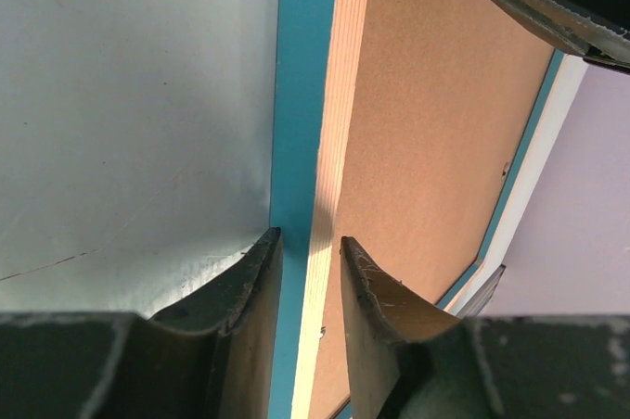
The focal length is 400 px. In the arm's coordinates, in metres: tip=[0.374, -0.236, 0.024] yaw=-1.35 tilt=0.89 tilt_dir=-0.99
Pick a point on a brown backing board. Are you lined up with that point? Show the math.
Brown backing board: at (451, 70)
Spot straight below the gripper: (311, 245)
Gap right in the image ≈ 0.129 m
Gap up in the image ≈ 0.033 m
Image right, in the arm's axes = (cos(yaw), sin(yaw)) = (cos(-1.35), sin(-1.35)) = (0.219, -0.976)
Image up, in the arm's axes = (-sin(yaw), cos(yaw)) = (0.976, 0.219)
Move = gap right × image right + gap up × image up = 0.129 × (0.219, -0.976) + 0.033 × (0.976, 0.219) = (0.060, -0.119) m
Goal = tip + move = (0.374, -0.236) + (0.060, -0.119) = (0.434, -0.355) m
Length of the move = √(0.060² + (-0.119)²) = 0.133 m
Lined up (within 0.02 m)? 0.133 ≥ 0.02, so no
